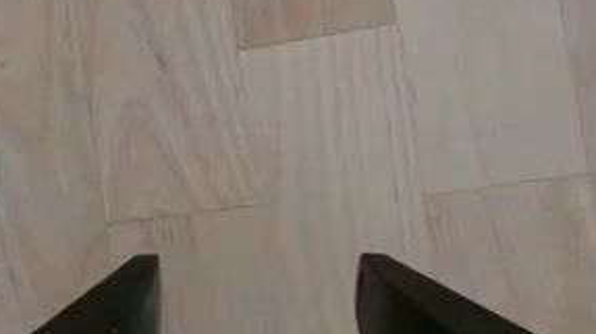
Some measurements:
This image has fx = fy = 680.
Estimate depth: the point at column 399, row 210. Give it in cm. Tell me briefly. 20.3 centimetres.
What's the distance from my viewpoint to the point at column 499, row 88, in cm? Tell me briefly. Roughly 20.7 centimetres from the viewpoint.
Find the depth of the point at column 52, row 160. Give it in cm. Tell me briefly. Approximately 19.6 centimetres.
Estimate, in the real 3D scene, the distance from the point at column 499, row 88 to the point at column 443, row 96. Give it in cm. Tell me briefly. Approximately 1.6 centimetres.
